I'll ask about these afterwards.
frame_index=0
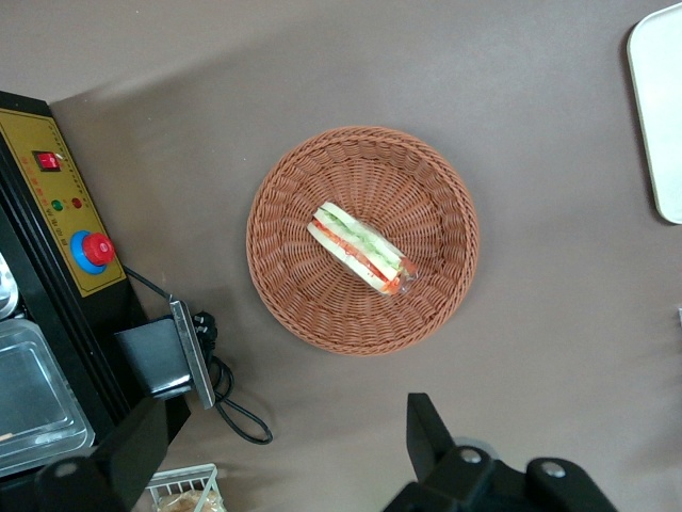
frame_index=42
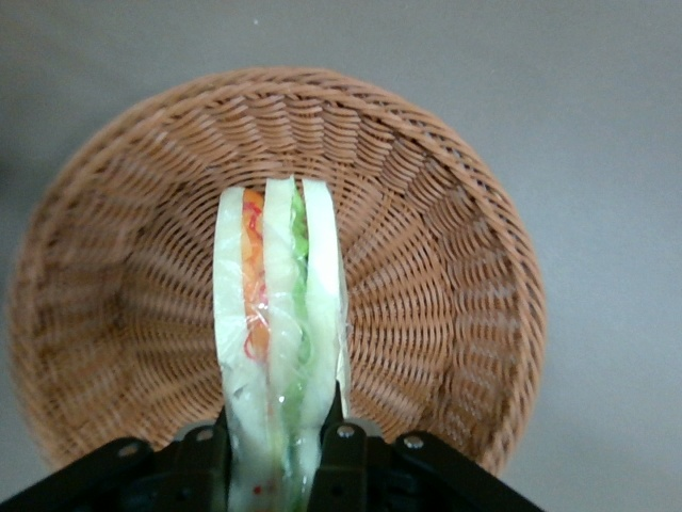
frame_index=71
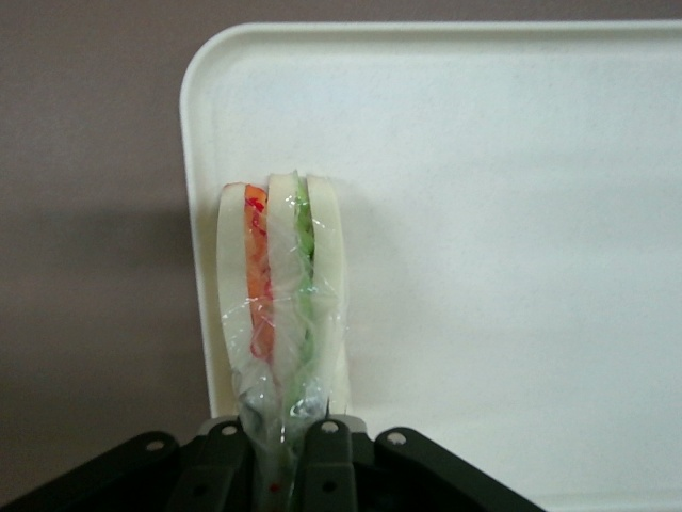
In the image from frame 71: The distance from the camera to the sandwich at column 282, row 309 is 14 cm.
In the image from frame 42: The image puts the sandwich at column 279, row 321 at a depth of 13 cm.
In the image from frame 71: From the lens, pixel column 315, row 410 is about 12 cm away.
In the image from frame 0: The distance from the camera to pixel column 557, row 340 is 60 cm.
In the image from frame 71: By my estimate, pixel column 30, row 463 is 22 cm from the camera.
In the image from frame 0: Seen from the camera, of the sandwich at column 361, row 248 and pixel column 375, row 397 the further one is pixel column 375, row 397.
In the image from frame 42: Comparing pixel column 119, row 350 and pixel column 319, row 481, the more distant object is pixel column 119, row 350.
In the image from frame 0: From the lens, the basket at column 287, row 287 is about 57 cm away.
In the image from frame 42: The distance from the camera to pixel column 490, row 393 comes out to 24 cm.
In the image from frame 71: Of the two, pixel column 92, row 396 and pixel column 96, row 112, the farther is pixel column 92, row 396.
